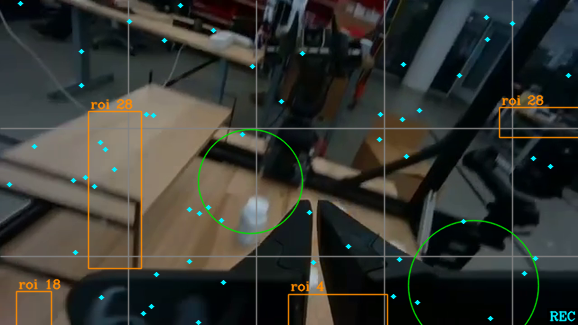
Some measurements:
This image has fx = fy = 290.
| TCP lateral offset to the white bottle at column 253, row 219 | 7.8 cm to the left |
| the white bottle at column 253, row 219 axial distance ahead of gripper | 36.0 cm |
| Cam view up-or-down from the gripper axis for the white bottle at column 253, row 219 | down |
